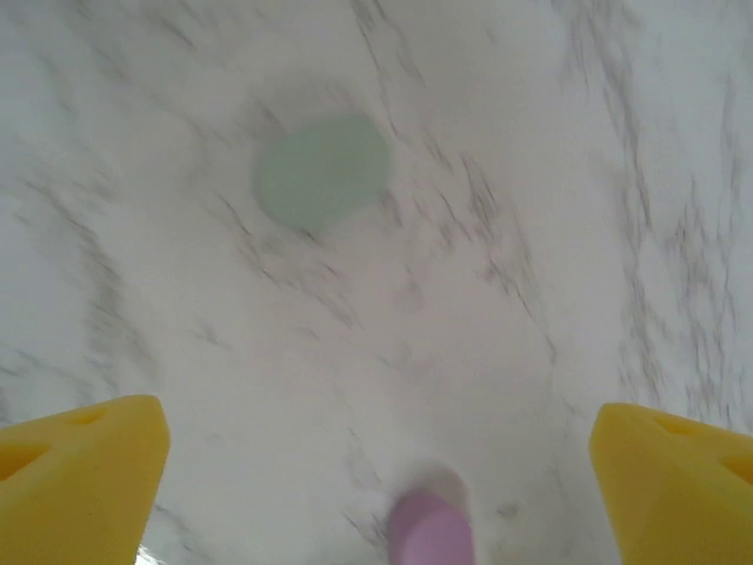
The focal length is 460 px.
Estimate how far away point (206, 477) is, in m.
0.20
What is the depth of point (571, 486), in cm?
28.6
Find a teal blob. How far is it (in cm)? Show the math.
Pixel: (325, 170)
Opposite edges: (260, 204), (385, 141)
Size in the image = sqrt((385 - 260)**2 + (204 - 141)**2) = 140 px
True size ~ 6.0 cm
Depth = focal length * true size / size in the image = 460 * 6.0 / 140 = 19.7 cm
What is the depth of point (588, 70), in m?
0.27
